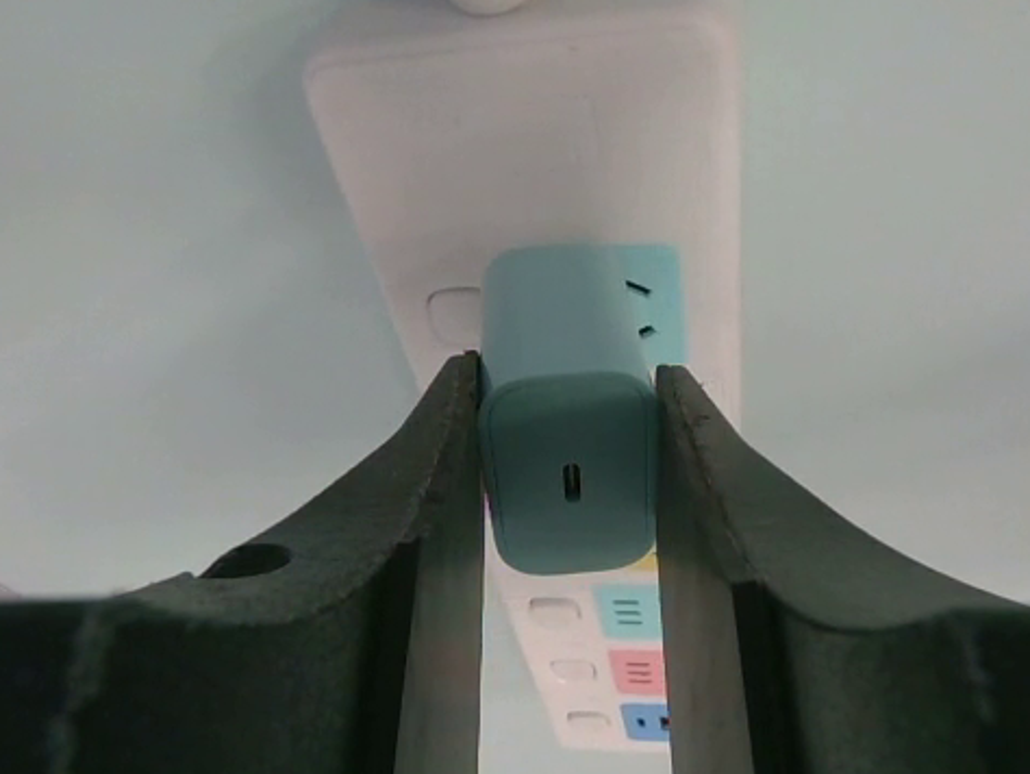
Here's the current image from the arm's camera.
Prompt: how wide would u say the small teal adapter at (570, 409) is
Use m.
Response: approx. 0.025m

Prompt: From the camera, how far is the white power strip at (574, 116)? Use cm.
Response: approx. 14.9cm

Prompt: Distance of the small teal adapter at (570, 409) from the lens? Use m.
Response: approx. 0.124m

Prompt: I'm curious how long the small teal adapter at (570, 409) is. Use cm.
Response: approx. 6.0cm

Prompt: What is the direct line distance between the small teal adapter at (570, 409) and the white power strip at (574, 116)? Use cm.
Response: approx. 5.8cm

